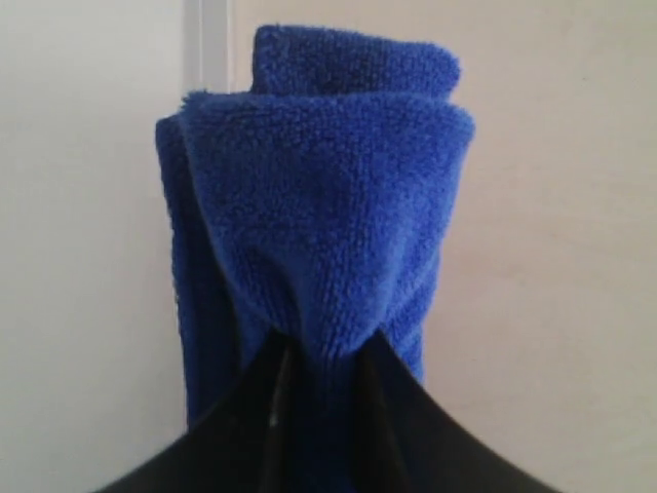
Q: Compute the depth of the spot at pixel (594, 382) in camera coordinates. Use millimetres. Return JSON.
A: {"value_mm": 169}
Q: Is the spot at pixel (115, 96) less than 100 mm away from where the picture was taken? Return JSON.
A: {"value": false}
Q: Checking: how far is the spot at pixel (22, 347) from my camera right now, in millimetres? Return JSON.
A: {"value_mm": 180}
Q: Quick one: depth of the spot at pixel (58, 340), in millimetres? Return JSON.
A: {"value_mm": 179}
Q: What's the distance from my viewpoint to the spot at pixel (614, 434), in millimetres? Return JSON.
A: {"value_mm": 169}
